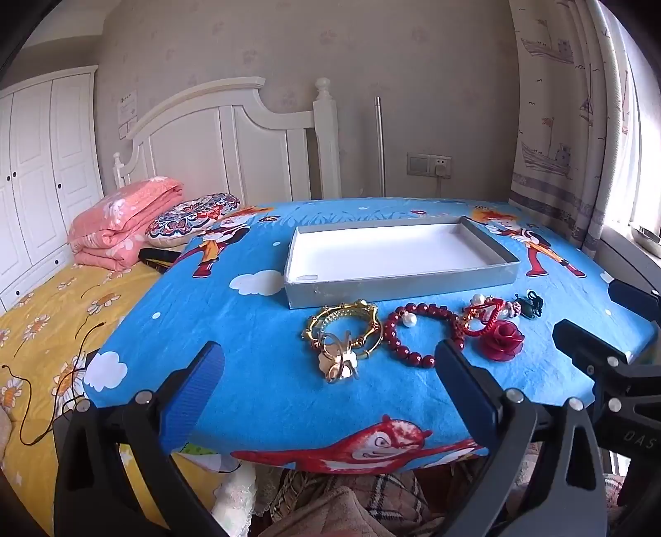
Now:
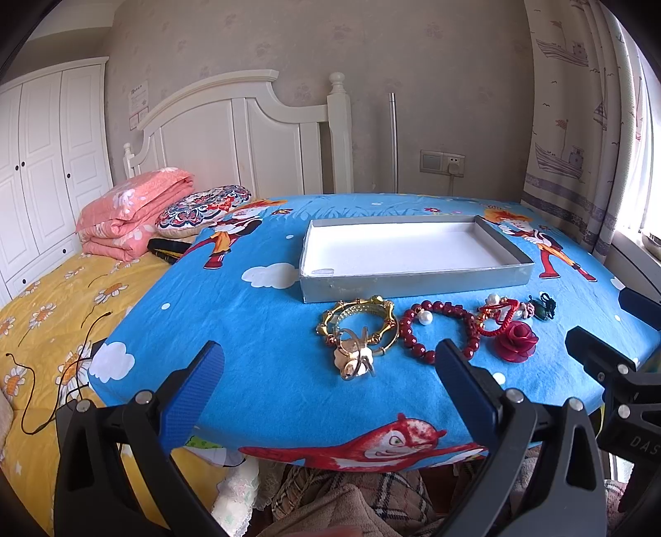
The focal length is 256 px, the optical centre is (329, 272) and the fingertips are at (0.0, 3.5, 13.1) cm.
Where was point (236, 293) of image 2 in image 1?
[224, 301]
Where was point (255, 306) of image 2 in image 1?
[243, 313]
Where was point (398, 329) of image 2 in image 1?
[381, 331]
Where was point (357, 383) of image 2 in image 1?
[342, 386]
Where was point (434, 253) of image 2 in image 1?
[419, 255]
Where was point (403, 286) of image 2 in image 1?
[387, 290]
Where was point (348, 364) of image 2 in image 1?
[332, 367]
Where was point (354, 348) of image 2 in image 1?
[338, 352]
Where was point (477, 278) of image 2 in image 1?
[463, 278]
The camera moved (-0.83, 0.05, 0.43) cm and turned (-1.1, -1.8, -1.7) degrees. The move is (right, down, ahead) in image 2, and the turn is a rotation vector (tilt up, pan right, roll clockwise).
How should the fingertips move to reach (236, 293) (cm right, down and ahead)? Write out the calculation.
Same point in image 1: (224, 301)
Lens distortion: small
Without the rotation = (224, 301) rotated by (1.1, 1.8, 1.7) degrees = (233, 293)
Shift in x = 233 - 236 = -3 px, too small to triangulate
Depth by eye ≈ 29.4 cm
Right of the camera ≈ -11.3 cm
Down from the camera ≈ 2.6 cm
From the fingertips = (right, down, depth) - fingertips = (-11.3, 2.6, 29.4) - (0.0, 3.5, 13.1) = (-11.3, -0.9, 16.3) cm
Between the fingers? no
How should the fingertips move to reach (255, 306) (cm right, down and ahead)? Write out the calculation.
Same point in image 1: (243, 313)
Lens distortion: small
Without the rotation = (243, 313) rotated by (1.1, 1.8, 1.7) degrees = (251, 305)
Shift in x = 251 - 255 = -4 px, too small to triangulate
Depth by eye ≈ 27.2 cm
Right of the camera ≈ -8.2 cm
Down from the camera ≈ 3.8 cm
From the fingertips = (right, down, depth) - fingertips = (-8.2, 3.8, 27.2) - (0.0, 3.5, 13.1) = (-8.2, 0.3, 14.1) cm
Between the fingers? no
